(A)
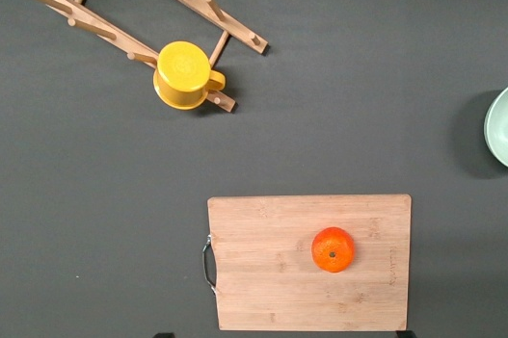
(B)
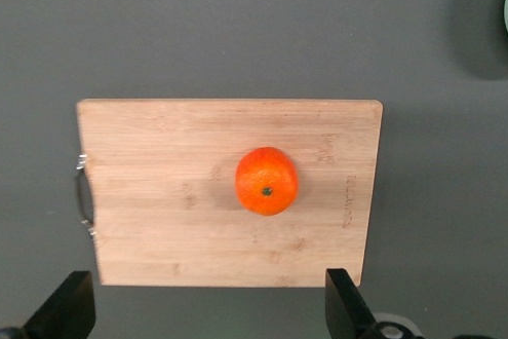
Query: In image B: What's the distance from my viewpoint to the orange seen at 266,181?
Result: 15.6 inches
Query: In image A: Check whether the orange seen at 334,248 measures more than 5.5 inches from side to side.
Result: no
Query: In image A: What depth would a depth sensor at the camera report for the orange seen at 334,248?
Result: 22.0 inches
